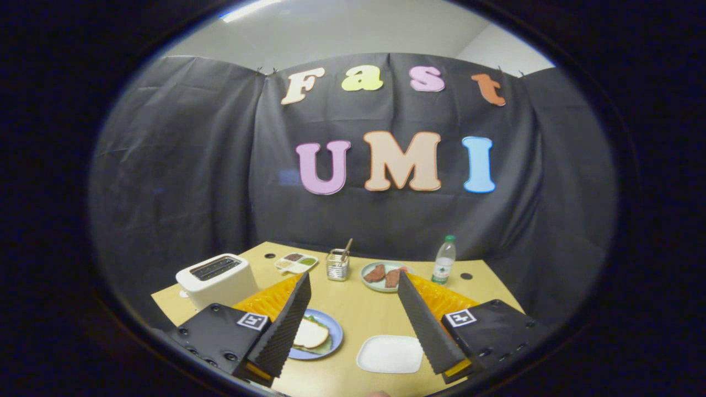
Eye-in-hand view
Is the white toaster seen at 217,280 nearer to the camera than the small divided dish seen at 297,262, or the other way round?
1: the small divided dish
2: the white toaster
2: the white toaster

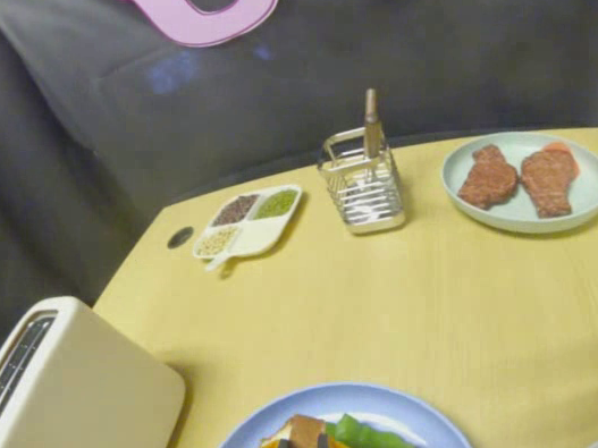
Is the brown-crusted bread slice seen at 305,447 nearer to the camera than the spot at 510,87, or the other way round?
1: the spot at 510,87
2: the brown-crusted bread slice seen at 305,447
2: the brown-crusted bread slice seen at 305,447

